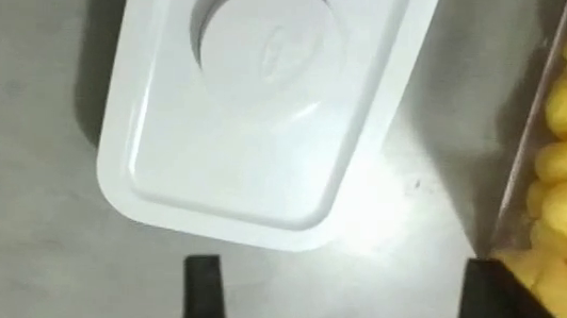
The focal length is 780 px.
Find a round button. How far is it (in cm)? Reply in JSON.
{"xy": [271, 45], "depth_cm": 31.1}
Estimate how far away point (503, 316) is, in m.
0.14
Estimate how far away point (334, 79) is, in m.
0.32
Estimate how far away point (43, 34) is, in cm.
31.0
